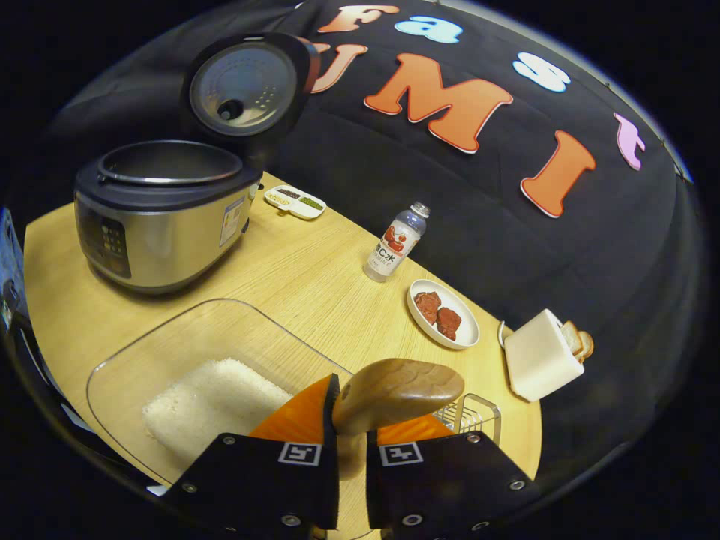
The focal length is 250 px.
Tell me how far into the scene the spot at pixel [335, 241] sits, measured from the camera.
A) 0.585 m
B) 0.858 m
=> A
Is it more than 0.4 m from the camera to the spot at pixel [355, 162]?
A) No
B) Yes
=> B
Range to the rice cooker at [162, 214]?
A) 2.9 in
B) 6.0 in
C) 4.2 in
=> B
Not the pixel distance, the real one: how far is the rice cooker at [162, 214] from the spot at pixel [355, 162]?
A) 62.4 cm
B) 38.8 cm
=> A
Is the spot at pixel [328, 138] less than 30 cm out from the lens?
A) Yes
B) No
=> B
